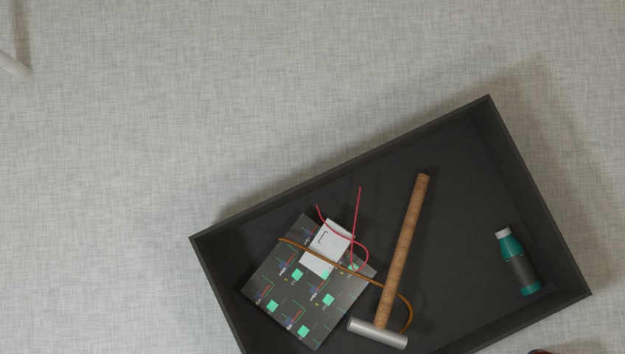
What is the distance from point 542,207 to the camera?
1397mm

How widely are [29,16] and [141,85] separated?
275 mm

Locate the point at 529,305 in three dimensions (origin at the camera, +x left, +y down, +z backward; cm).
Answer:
(-42.1, 24.9, -151.8)

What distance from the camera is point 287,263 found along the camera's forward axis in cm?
151.1

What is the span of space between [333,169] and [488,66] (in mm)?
431

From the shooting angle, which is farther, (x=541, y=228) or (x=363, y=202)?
(x=363, y=202)

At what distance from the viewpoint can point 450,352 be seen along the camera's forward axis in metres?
1.43

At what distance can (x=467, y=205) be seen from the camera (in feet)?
5.13

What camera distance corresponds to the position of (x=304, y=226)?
1519mm

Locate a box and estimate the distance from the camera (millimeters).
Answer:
(326, 248), 1481 millimeters

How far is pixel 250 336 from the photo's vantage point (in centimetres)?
153.4

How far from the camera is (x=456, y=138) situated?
1.58 metres

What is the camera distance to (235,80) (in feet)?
5.24

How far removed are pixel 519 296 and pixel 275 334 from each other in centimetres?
48.7

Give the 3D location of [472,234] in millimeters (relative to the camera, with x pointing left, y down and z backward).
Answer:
(-317, 115, -1557)

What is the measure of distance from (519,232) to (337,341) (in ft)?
1.38
